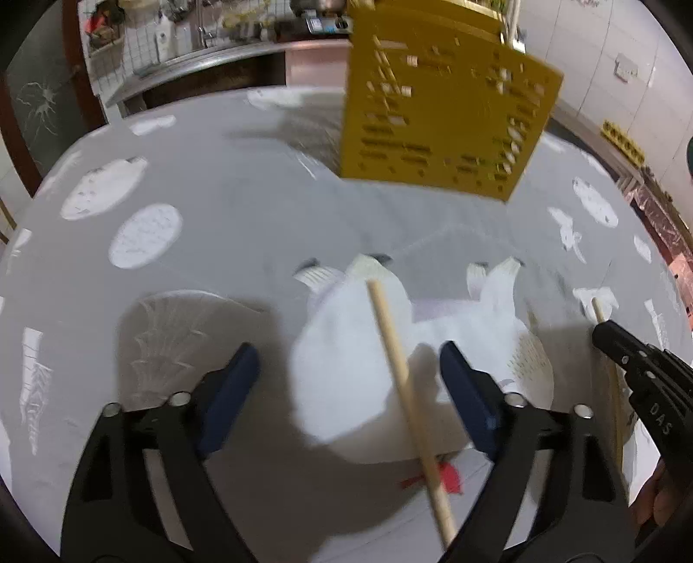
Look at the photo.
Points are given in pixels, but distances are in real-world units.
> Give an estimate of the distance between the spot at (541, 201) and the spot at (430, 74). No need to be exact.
Close to 0.18 meters.
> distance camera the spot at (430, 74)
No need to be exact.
It's about 0.12 meters away.
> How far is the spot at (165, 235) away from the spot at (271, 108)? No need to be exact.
roughly 0.19 meters
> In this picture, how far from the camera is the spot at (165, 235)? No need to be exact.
About 0.15 meters.
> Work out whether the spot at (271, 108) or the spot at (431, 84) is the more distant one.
The spot at (271, 108) is farther.
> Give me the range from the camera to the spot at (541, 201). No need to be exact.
It's 0.21 meters away.
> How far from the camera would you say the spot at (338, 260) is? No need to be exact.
About 0.15 meters.
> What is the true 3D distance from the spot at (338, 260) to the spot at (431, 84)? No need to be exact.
Approximately 0.13 meters.
